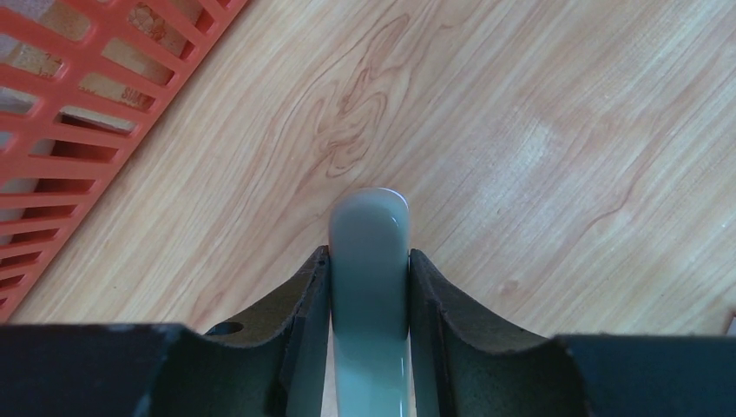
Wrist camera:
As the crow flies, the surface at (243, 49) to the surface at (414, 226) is 12 cm.
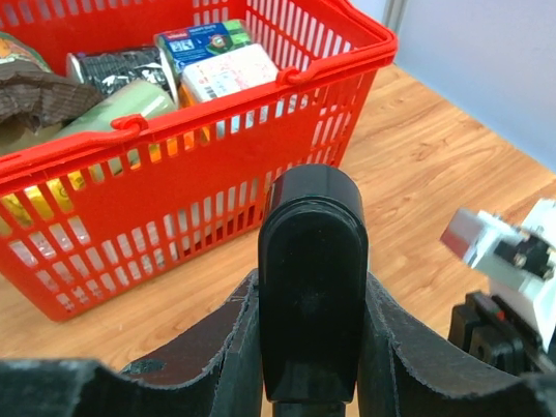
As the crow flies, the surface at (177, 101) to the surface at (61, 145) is 26 cm.
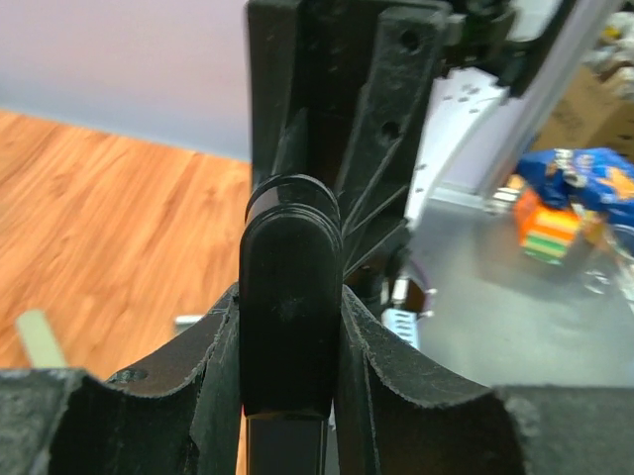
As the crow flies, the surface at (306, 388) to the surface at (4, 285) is 55 cm.
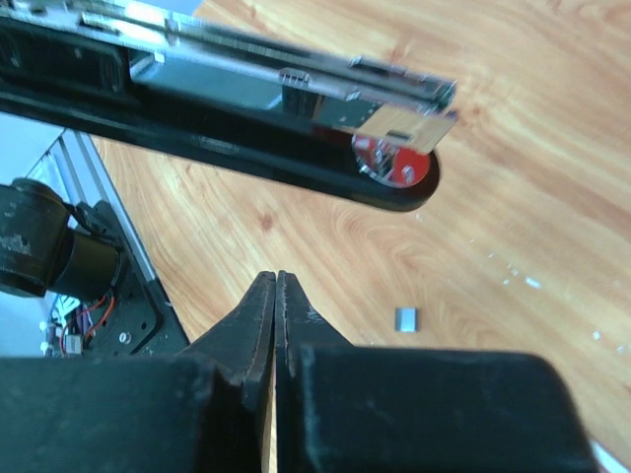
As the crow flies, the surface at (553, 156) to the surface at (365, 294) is 14 cm.
